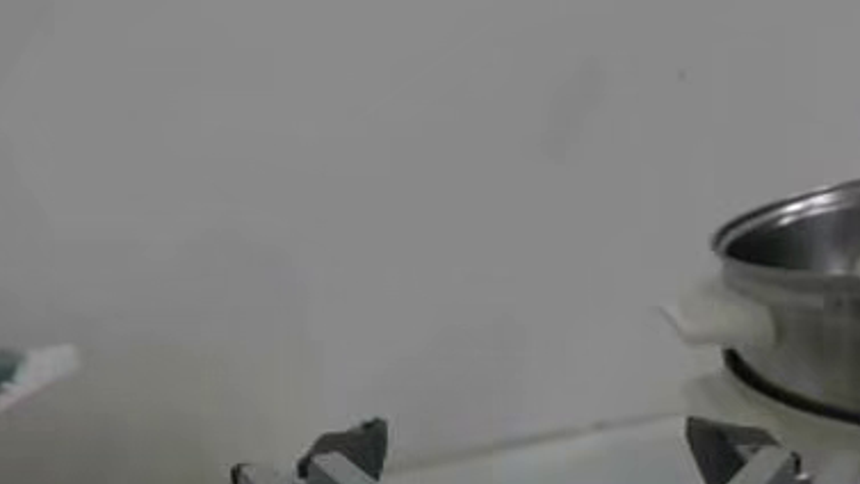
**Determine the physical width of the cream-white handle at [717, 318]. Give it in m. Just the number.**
0.064

